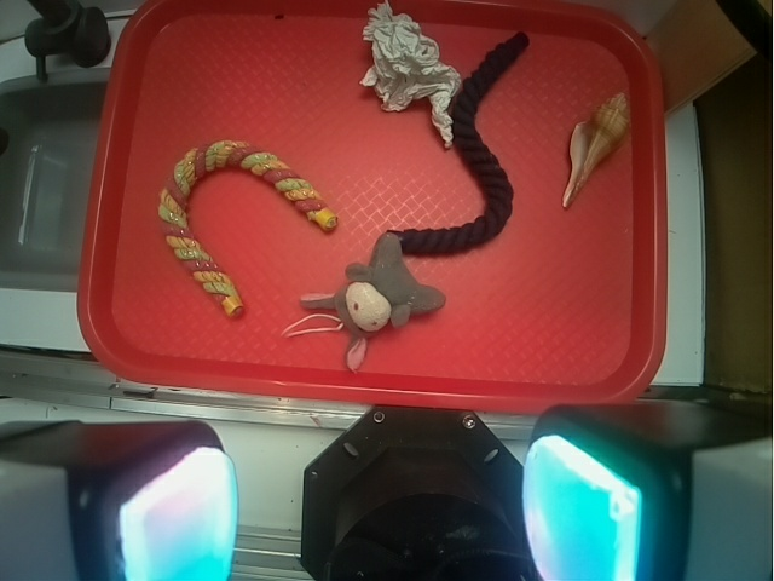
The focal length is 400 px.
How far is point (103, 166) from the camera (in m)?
0.280
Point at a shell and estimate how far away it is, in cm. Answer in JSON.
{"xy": [593, 147], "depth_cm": 27.0}
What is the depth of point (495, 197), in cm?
27.6
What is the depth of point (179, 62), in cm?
29.5
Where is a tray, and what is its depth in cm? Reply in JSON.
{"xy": [581, 326], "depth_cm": 28.2}
